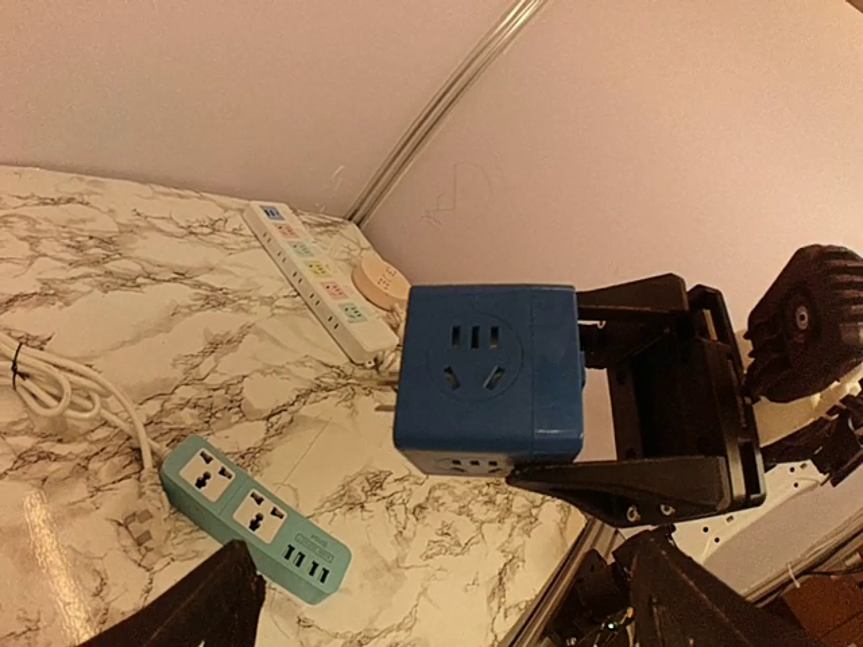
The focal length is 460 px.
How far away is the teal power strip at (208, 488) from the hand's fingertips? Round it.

26 centimeters

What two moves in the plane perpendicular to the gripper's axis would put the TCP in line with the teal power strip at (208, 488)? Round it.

left: 17 centimeters, then down: 13 centimeters

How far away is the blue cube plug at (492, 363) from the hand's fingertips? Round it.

7 centimeters

